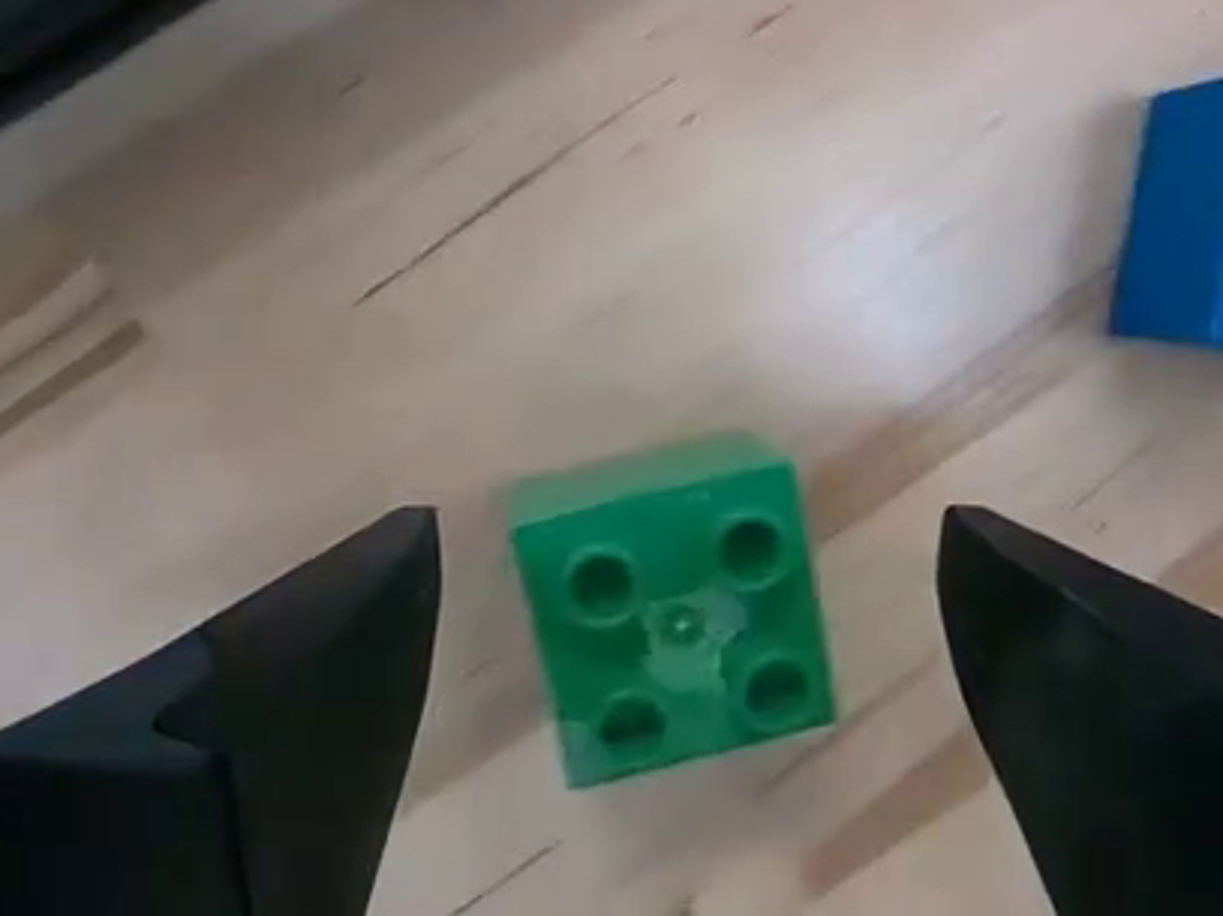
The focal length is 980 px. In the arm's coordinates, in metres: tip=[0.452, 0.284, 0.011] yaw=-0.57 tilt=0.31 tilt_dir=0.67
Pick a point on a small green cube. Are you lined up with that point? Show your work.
Small green cube: at (668, 602)
Going straight down, the gripper lands at: (700, 557)
Offset right in the picture ≈ -0.005 m
Offset up in the picture ≈ -0.003 m
Picture right, in the arm's axes = (cos(yaw), sin(yaw)) = (cos(-0.57), sin(-0.57)) = (0.842, -0.540)
Picture up, in the arm's axes = (-sin(yaw), cos(yaw)) = (0.540, 0.842)
Move = offset right × picture right + offset up × picture up = -0.005 × (0.842, -0.540) + (-0.003) × (0.540, 0.842) = (-0.006, 0.000) m
Goal = tip + move = (0.452, 0.284) + (-0.006, 0.000) = (0.446, 0.284) m
Distance to move = √((-0.006)² + 0.000²) = 0.006 m
Lined up (within 0.02 m)? 0.006 < 0.02, so yes
